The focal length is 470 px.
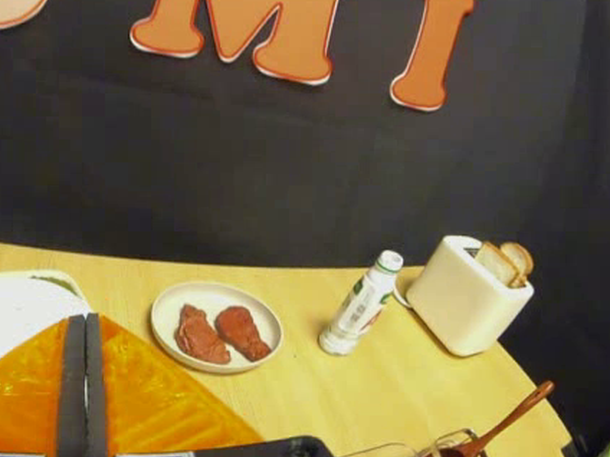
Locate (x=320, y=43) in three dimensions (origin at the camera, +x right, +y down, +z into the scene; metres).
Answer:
(0.046, -0.344, 0.741)

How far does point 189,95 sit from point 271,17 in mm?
203

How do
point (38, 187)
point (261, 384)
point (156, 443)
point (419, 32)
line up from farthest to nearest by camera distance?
point (419, 32)
point (38, 187)
point (261, 384)
point (156, 443)

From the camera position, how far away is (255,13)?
0.665 metres

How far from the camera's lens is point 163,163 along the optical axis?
0.748 m

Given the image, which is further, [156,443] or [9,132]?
[9,132]

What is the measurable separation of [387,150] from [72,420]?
2.916 ft

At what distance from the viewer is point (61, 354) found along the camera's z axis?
11.7 cm

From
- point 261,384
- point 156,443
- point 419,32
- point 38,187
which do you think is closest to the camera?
point 156,443

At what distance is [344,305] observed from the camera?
70.2 centimetres

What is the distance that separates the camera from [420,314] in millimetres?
861

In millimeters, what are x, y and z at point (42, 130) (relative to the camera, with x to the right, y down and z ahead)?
(-418, -176, 635)

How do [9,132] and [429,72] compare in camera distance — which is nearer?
[9,132]

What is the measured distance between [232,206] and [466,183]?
1.940 ft

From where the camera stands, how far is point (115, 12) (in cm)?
57.5

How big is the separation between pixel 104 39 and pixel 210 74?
0.184m

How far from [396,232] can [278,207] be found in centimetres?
32.5

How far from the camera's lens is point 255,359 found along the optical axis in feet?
2.031

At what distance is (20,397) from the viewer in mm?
93

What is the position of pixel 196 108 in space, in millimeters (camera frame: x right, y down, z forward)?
(-174, -223, 716)

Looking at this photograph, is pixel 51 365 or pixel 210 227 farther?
pixel 210 227

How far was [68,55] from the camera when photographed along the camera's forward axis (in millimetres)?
583

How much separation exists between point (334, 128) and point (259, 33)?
9.63 inches
